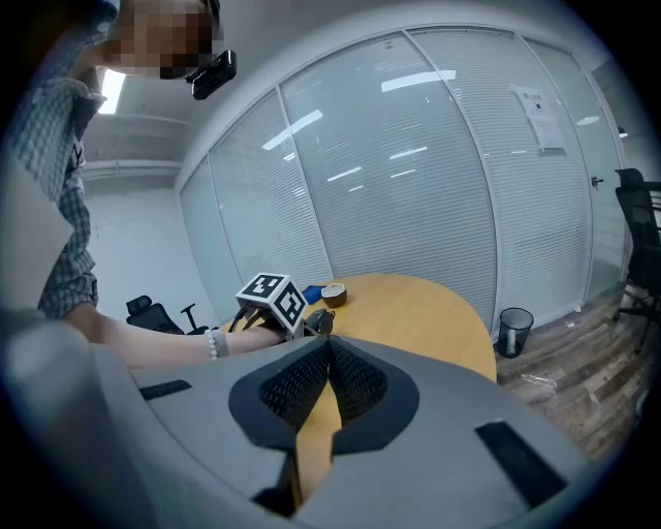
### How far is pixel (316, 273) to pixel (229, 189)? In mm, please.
1154 millimeters

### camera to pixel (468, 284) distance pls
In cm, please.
75.9 centimeters

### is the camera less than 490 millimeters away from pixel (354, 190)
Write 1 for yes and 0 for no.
0

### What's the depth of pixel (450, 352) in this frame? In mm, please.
228 millimeters

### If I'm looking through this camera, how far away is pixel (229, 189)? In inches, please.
49.1 inches

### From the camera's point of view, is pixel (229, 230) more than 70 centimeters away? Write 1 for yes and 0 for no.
1

